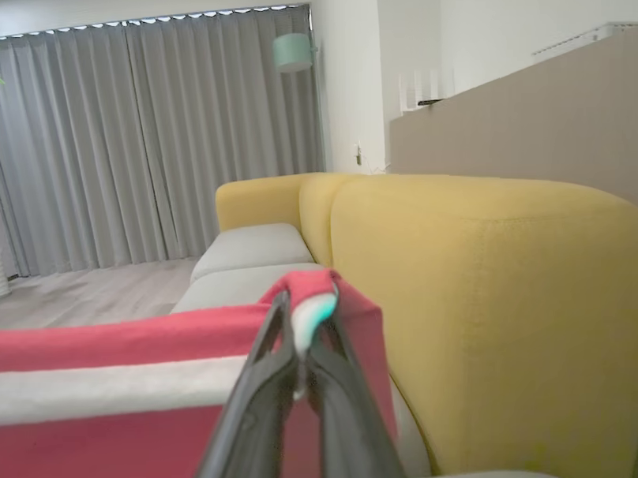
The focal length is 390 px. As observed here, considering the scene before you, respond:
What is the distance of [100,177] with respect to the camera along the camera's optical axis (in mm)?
3344

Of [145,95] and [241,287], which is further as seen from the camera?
[145,95]

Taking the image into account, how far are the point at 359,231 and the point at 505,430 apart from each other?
0.620m

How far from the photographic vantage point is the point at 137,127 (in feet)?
10.927

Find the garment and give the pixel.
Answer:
[28,445]

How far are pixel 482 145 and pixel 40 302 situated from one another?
2.875 meters

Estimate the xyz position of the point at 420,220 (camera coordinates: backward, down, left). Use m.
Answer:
(-0.679, -0.030, -0.172)

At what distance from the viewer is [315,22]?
3185mm

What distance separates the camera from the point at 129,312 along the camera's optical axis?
7.172ft

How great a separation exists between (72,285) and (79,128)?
1.358 m

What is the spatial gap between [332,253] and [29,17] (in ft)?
10.967

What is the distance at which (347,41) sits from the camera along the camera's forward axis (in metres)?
2.236

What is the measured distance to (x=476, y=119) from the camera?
3.410 ft

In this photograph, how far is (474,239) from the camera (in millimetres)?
526

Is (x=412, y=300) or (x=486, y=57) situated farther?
(x=486, y=57)

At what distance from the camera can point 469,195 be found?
62.4cm

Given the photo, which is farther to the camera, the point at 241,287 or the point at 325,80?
the point at 325,80

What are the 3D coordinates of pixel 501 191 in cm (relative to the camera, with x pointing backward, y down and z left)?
(-58.3, -6.8, -26.4)
